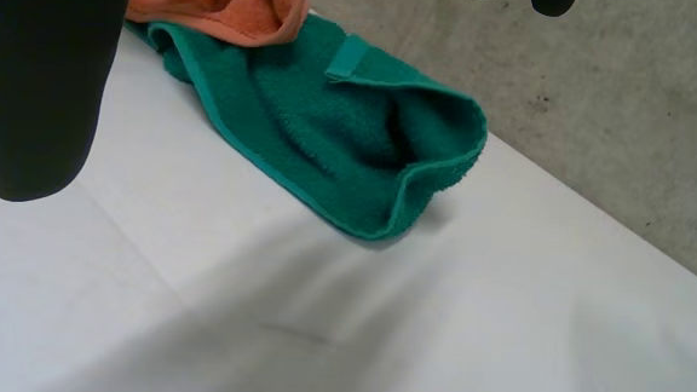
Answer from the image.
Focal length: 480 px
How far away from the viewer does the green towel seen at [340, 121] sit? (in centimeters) 35.7 cm
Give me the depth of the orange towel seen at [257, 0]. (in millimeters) 389 mm
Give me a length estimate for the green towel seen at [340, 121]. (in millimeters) 257 mm
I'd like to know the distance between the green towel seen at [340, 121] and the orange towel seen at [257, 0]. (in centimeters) 12.6 cm
